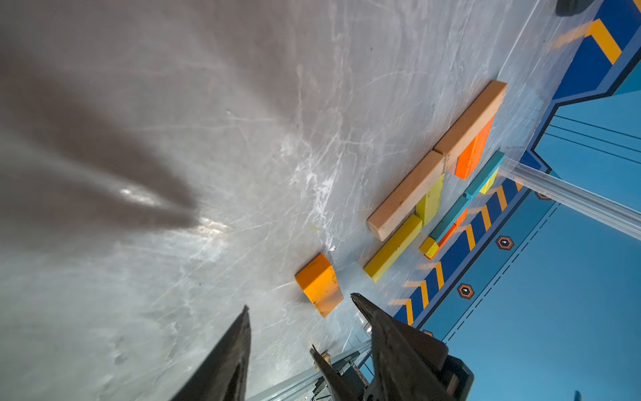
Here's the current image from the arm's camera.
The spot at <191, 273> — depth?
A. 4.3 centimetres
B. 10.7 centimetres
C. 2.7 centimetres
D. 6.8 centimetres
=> B
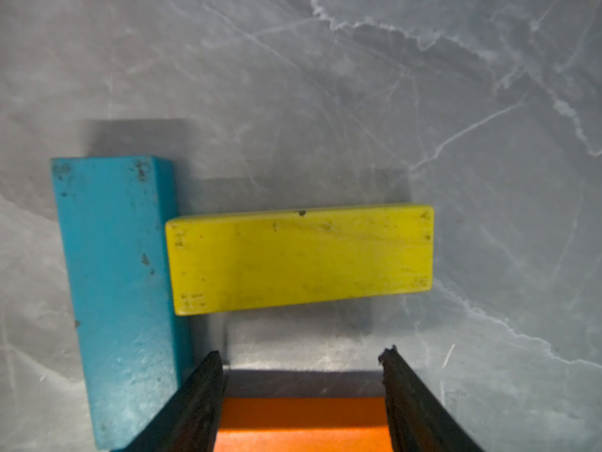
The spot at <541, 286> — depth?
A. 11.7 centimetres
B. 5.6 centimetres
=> A
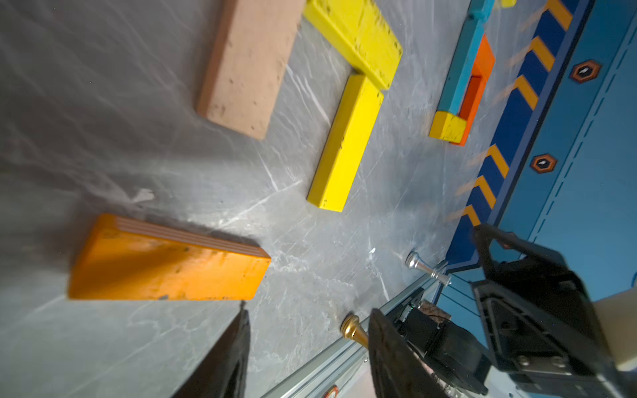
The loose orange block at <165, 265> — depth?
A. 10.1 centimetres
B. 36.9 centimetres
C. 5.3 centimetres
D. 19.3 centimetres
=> A
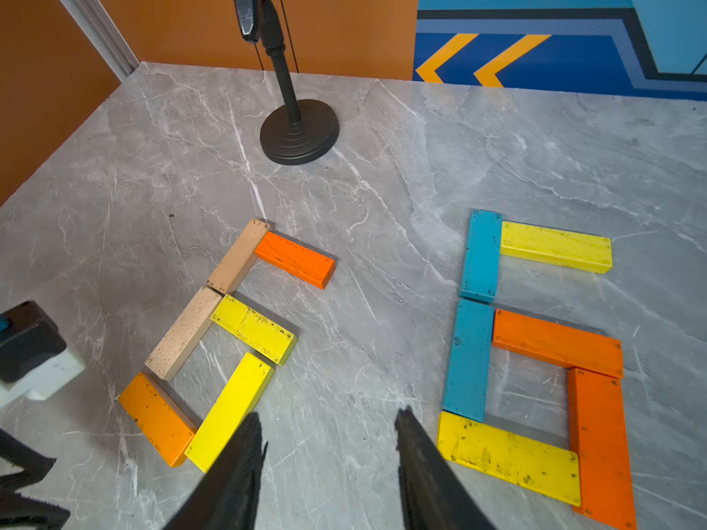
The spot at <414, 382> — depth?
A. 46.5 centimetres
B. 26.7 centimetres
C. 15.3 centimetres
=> B
